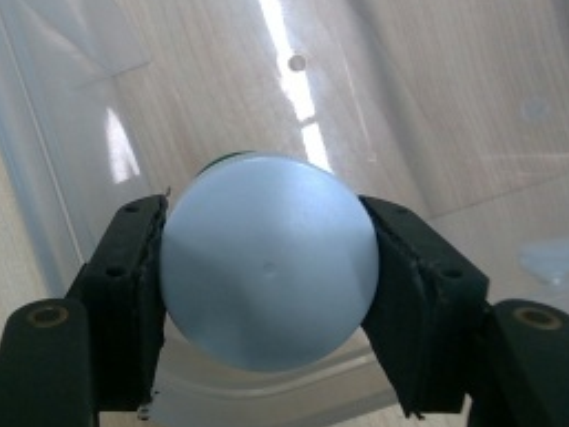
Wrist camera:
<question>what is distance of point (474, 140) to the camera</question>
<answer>19.3 cm.</answer>
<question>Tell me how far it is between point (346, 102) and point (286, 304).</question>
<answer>11.7 cm.</answer>
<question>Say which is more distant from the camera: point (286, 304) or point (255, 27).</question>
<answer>Point (255, 27).</answer>
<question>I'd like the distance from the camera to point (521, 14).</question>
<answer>19.1 cm.</answer>
